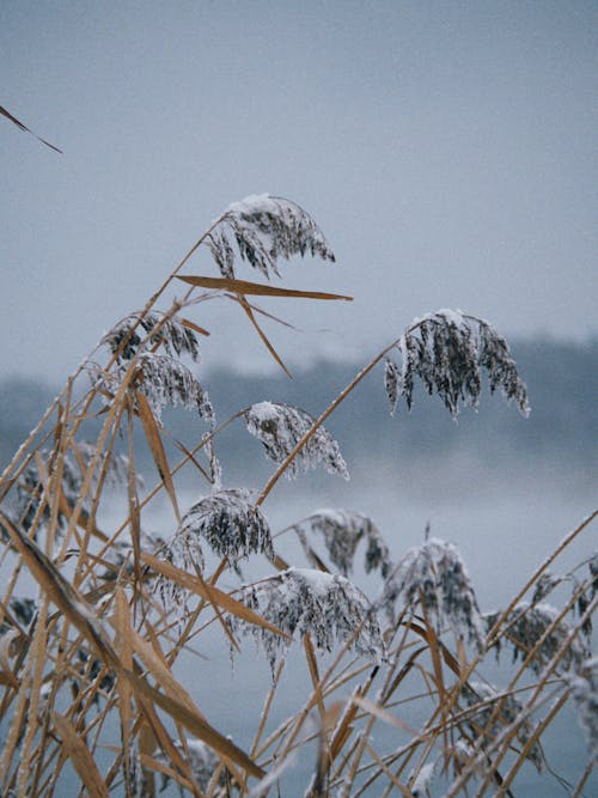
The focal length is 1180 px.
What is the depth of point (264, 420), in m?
1.823
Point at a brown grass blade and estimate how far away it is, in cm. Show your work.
Location: (128, 664)
Opposite edges: (121, 588), (126, 769)
Size in pixels = sqrt((126 - 121)^2 + (769 - 588)^2) = 181 px
Physical size: about 22.0 cm
Distance = focal length * physical size / size in pixels = 1180 * 22.0 / 181 = 143.4 cm
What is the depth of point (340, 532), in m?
1.943
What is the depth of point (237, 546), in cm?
162.8
